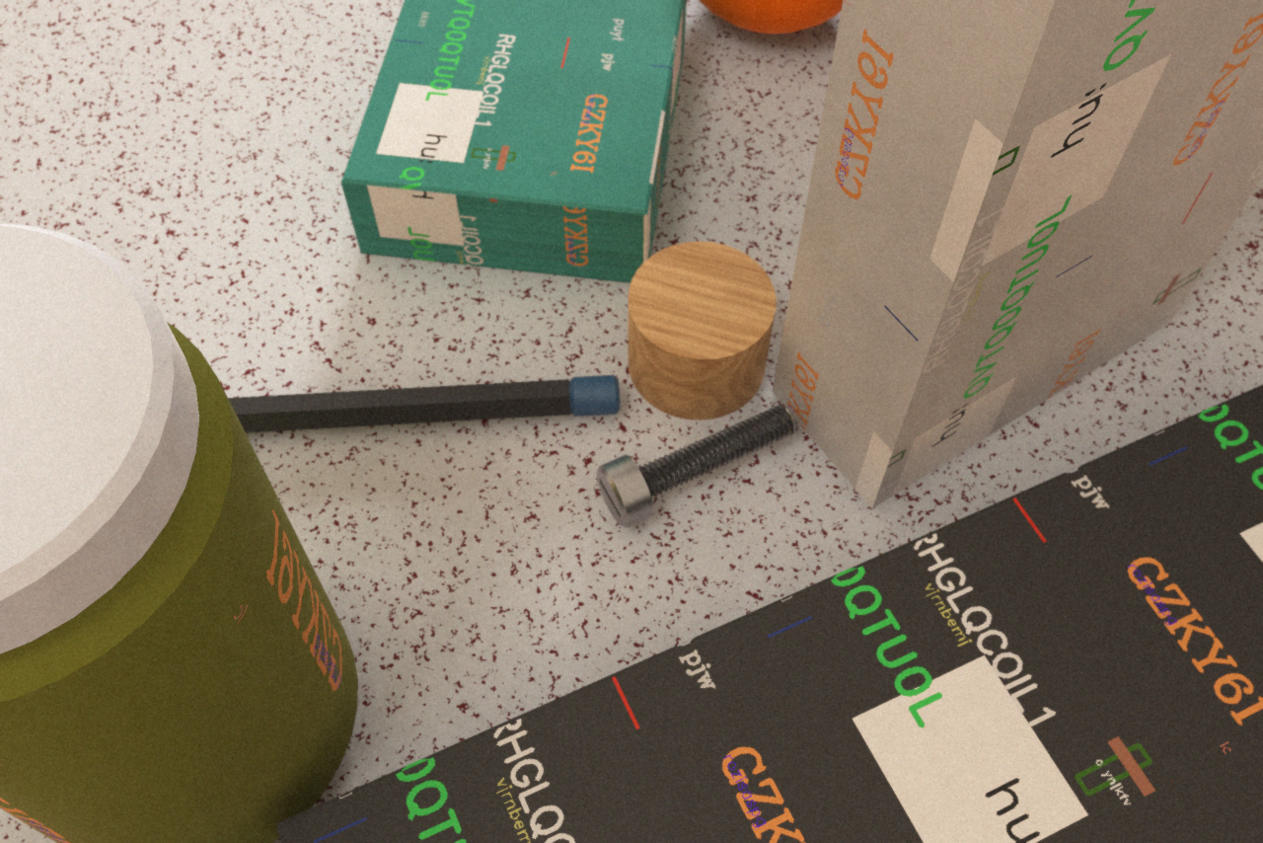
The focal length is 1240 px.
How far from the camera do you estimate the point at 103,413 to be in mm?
153

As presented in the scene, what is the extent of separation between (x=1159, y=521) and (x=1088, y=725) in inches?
1.89

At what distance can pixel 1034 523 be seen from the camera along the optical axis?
0.826 feet

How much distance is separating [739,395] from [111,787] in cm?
16.0

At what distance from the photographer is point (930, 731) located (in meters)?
0.229

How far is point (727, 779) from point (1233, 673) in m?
0.099

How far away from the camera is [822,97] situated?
1.161 ft

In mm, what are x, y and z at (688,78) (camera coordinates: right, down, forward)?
(16, -99, 358)

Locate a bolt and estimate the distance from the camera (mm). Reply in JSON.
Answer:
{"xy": [686, 464], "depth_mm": 278}

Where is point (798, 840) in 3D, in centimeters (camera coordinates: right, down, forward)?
(3.0, 7.4, 21.8)

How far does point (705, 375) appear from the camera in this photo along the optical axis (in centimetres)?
28.0

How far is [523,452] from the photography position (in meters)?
0.291

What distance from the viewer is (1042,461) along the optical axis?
0.953 ft

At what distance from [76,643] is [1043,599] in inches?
6.86

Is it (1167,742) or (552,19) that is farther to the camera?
(552,19)

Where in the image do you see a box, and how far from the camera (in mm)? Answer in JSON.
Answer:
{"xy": [520, 134], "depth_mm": 307}

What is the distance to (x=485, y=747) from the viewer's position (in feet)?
0.745

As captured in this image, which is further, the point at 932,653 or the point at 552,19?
the point at 552,19

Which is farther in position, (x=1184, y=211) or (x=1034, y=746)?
(x=1184, y=211)
